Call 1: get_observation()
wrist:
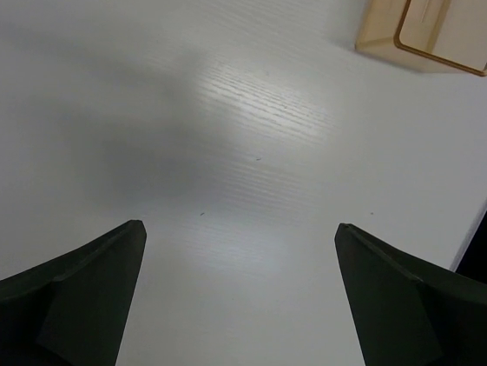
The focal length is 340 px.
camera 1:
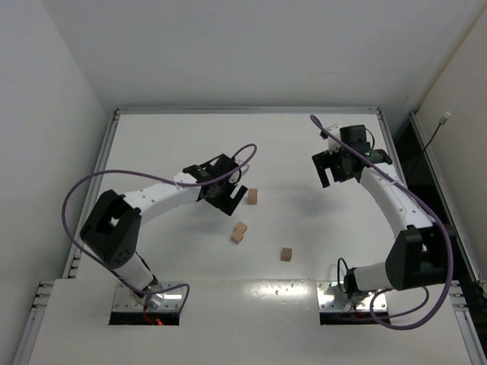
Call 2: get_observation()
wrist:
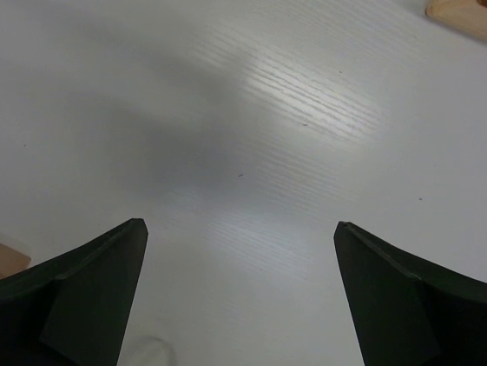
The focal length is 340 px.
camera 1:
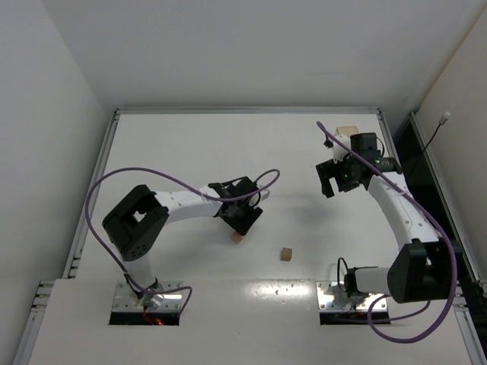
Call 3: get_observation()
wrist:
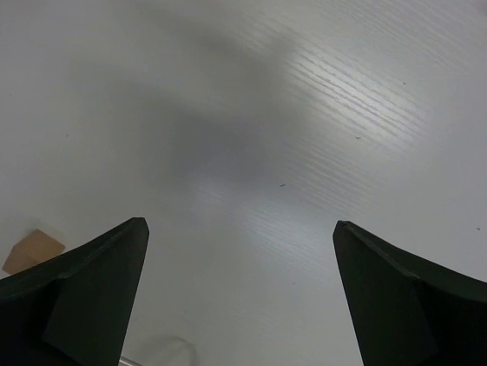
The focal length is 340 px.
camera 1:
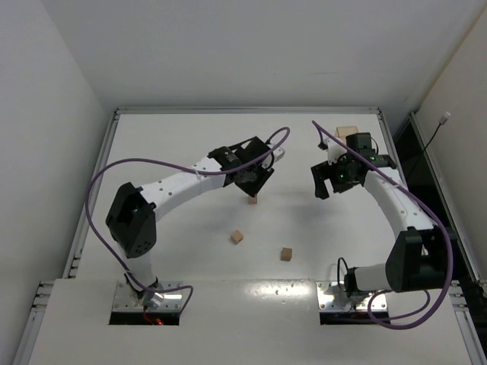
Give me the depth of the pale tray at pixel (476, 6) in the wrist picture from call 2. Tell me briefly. Maybe 20.0 centimeters.
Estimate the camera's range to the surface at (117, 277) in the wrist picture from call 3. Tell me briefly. 11.5 centimeters or so.
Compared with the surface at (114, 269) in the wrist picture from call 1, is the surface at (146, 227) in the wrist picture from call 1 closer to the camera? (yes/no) no
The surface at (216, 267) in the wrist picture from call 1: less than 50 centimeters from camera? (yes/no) yes
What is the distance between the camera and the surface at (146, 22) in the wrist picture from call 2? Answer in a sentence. Its depth is about 24.8 centimeters.
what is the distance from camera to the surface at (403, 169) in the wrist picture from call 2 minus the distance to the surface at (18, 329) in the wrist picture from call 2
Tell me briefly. Close to 22.2 centimeters.
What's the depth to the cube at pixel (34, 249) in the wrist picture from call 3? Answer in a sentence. I'd say 28.4 centimeters.
